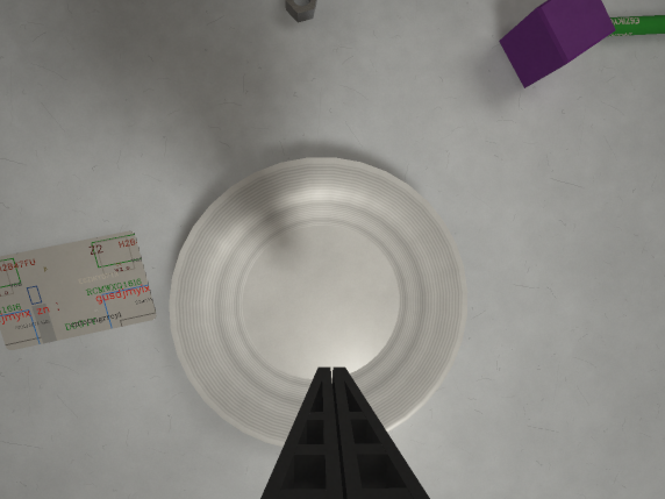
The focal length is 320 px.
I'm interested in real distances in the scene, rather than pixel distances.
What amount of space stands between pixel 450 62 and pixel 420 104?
0.031 m

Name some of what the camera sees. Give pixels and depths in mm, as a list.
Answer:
- pen (653,25): 196 mm
- plate (316,294): 192 mm
- block (557,31): 166 mm
- card (69,290): 179 mm

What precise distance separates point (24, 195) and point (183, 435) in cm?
16.7

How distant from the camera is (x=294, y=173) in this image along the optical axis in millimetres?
173

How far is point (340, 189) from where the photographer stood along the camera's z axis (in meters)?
0.179

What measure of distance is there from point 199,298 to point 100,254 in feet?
0.210

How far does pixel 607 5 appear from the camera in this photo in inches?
7.92

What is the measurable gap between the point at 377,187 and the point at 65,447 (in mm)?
243

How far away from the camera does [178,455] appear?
0.642 feet

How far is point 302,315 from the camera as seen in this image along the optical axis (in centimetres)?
19.3

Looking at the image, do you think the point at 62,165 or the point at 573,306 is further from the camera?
the point at 573,306

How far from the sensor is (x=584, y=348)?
22.2 cm

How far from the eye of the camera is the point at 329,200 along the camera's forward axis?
0.596ft

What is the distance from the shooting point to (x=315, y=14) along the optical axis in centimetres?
18.2

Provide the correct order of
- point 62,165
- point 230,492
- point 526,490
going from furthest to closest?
point 526,490, point 230,492, point 62,165

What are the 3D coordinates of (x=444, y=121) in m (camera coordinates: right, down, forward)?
(0.068, -0.078, 0.196)

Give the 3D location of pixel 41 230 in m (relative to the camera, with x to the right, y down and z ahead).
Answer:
(-0.165, -0.011, 0.175)
